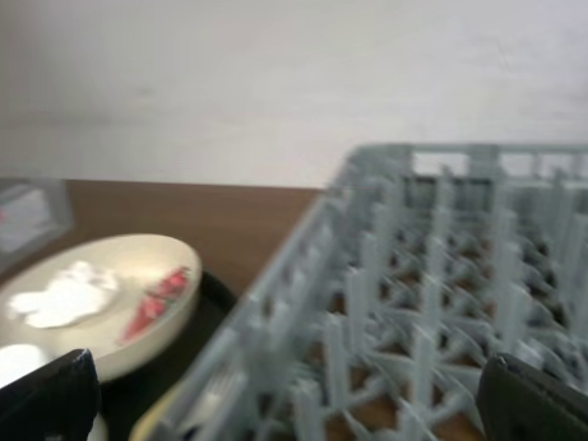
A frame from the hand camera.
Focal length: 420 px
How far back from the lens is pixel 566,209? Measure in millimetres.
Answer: 437 millimetres
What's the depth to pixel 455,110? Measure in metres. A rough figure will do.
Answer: 0.55 metres
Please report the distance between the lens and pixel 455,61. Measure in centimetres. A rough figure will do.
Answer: 53 centimetres
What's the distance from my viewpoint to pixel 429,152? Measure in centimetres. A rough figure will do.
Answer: 51 centimetres
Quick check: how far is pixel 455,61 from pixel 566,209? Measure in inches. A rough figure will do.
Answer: 9 inches
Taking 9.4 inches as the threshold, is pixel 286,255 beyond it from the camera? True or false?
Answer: true
